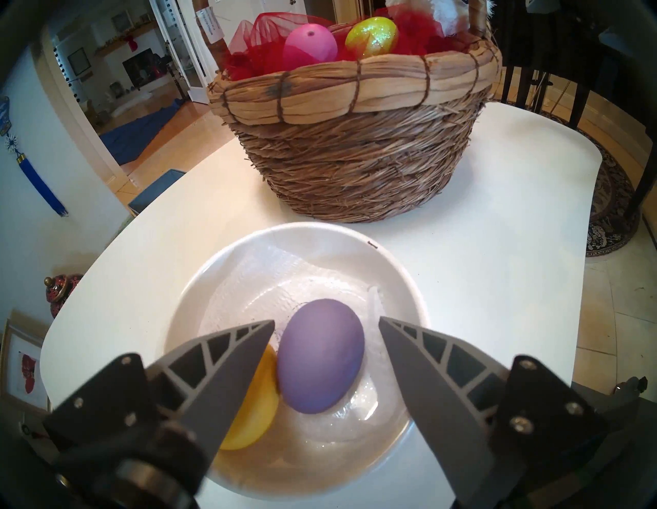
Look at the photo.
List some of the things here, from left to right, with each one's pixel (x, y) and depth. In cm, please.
1. blue rug: [125, 143]; 275.9 cm
2. red tulle fabric: [256, 49]; 19.4 cm
3. yellow egg: [257, 412]; 10.1 cm
4. white paper towel: [269, 282]; 17.5 cm
5. white bowl: [270, 467]; 9.8 cm
6. pink egg: [308, 44]; 15.1 cm
7. purple egg: [321, 350]; 11.0 cm
8. brown wicker basket: [374, 138]; 14.5 cm
9. yellow egg: [374, 36]; 16.0 cm

